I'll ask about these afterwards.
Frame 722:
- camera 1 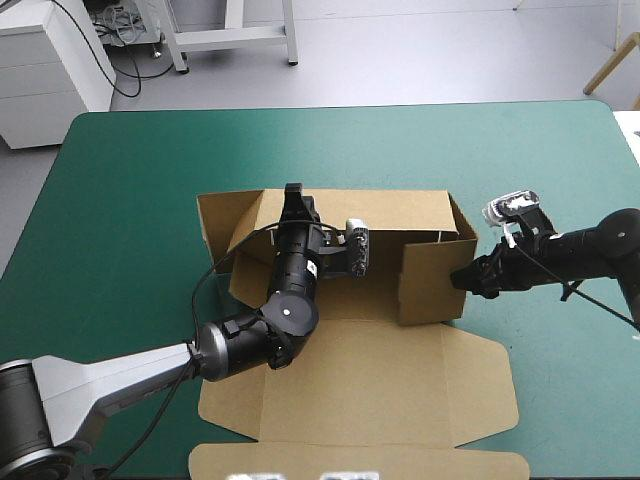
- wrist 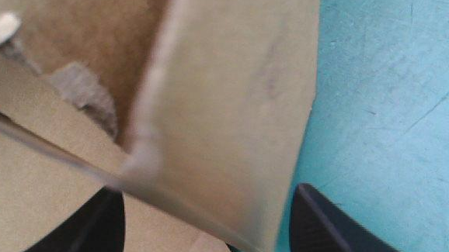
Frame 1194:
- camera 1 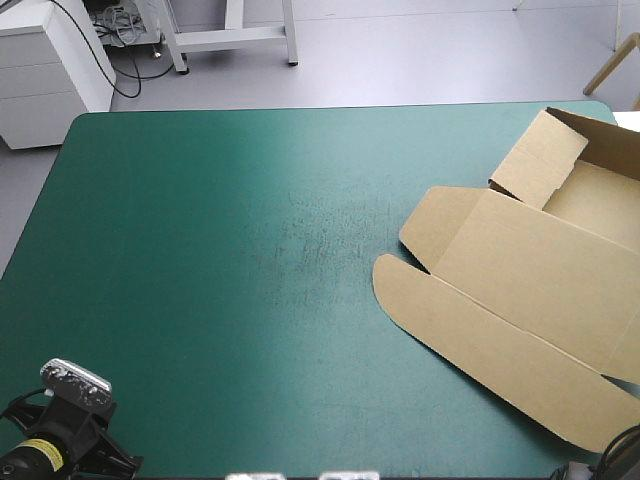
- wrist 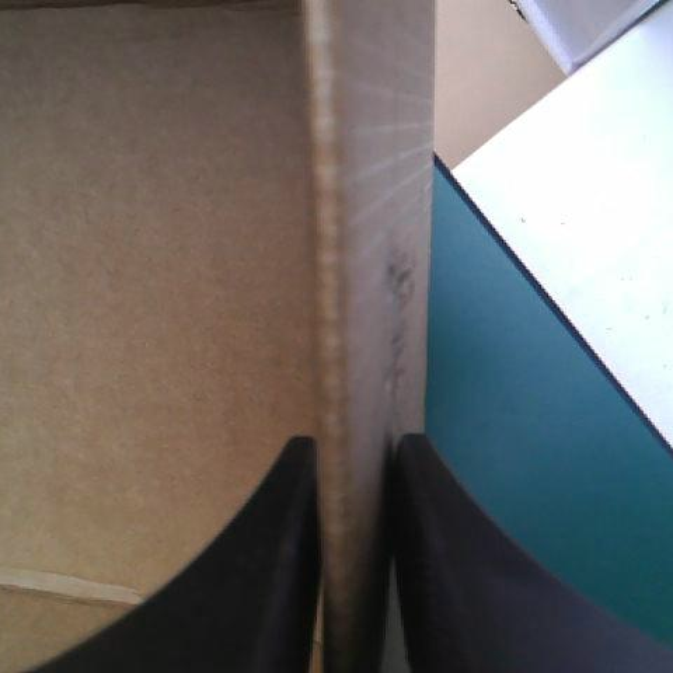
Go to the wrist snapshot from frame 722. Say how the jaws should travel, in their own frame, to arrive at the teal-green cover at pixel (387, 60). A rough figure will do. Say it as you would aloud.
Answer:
Eleven centimetres right / two centimetres up / twelve centimetres forward
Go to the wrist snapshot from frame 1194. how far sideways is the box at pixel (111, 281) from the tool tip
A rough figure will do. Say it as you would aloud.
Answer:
Six centimetres left
